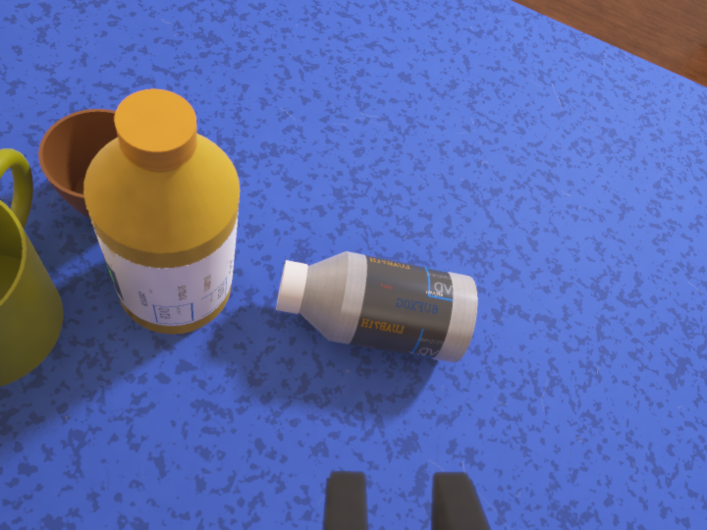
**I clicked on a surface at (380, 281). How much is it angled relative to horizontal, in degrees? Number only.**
4

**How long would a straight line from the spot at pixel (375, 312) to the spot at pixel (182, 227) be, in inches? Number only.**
4.9

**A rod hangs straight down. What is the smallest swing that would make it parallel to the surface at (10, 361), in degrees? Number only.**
1

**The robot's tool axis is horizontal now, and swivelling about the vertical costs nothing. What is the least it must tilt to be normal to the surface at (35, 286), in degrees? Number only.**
0

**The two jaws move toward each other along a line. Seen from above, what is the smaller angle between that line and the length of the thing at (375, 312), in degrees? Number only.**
6

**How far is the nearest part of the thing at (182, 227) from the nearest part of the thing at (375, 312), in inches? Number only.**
1.1

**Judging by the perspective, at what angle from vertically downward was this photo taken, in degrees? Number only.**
29

